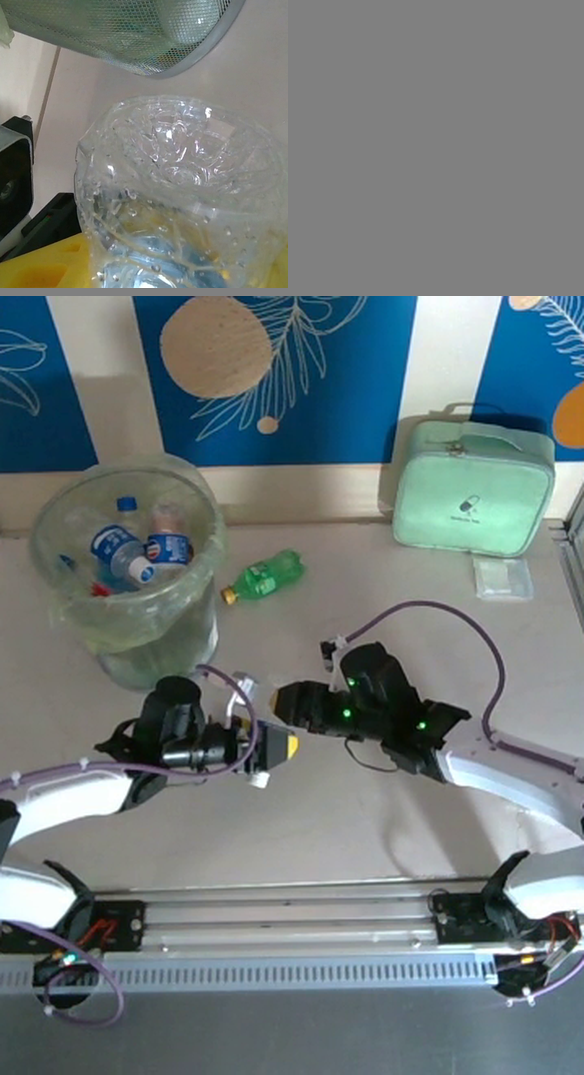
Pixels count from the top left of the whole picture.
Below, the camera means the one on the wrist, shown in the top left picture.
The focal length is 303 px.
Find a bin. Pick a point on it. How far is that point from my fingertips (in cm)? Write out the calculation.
Where the fingertips would meet: pixel (177, 248), depth ~ 9.4 cm
Bin: pixel (121, 10), depth ~ 24.9 cm
Forward = object depth - fingertip depth = 24.9 - 9.4 = 15.5 cm
Right of the fingertips ~ -4.4 cm
Down from the fingertips ~ -14.1 cm
Total distance = sqrt(forward**2 + right**2 + down**2) = sqrt(15.5**2 + (-4.4)**2 + (-14.1)**2) = 21.4 cm
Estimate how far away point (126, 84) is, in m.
0.41
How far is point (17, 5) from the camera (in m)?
0.22
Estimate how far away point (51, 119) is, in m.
0.57
